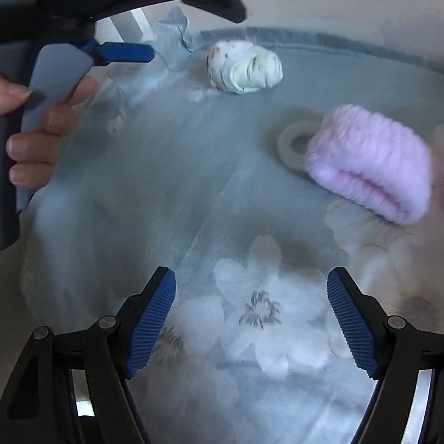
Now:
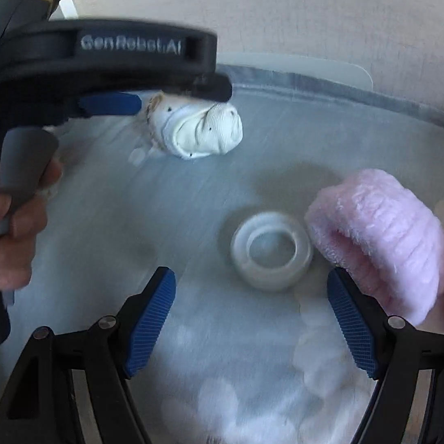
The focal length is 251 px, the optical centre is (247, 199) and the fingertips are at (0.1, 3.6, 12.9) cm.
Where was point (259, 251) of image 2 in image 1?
[297, 144]
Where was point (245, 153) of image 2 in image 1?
[286, 90]
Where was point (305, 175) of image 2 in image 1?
[329, 105]
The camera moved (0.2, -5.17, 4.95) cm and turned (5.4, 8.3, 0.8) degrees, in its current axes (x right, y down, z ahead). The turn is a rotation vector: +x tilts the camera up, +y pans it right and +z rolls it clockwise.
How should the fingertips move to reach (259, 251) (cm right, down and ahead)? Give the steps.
Match in image 1: (297, 144)
Lens distortion: small
With the camera's turn undone = (297, 144) rotated by (-5.4, -8.3, -0.8) degrees = (259, 169)
Parallax in y = 169 - 251 = -82 px
Pixels from centre = 169 - 199 = -30 px
Depth = (focal length · move down - pixels from centre · move ahead) / parallax = (251 · (-5.17) - (-30) · 4.95) / (-82) = (-1297.67 - (-148.5)) / (-82) = -1149.17 / (-82) = 14.0 cm
Right of the camera = (x - centre x) · depth / focal length = (259 - 247) · 14.0 / 251 = 0.7 cm
Down from the camera = (y - centre y) · depth / focal length = (251 - 199) · 14.0 / 251 = 2.9 cm
From the fingertips = (right, down, depth) - fingertips = (0.7, 2.9, 14.0) - (0.1, 3.6, 12.9) = (0.6, -0.7, 1.1) cm
Between the fingers? maybe
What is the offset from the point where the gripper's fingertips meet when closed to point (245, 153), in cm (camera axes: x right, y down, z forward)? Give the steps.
Match in image 1: (286, 90)
Lens distortion: too large to triangulate
Estimated depth ≈ 19.1 cm
Right of the camera = (x - centre x) · depth / focal length = (245 - 247) · 19.1 / 251 = -0.2 cm
Down from the camera = (y - centre y) · depth / focal length = (153 - 199) · 19.1 / 251 = -3.5 cm
From the fingertips = (right, down, depth) - fingertips = (-0.2, -3.5, 19.1) - (0.1, 3.6, 12.9) = (-0.3, -7.1, 6.2) cm
Between the fingers? no
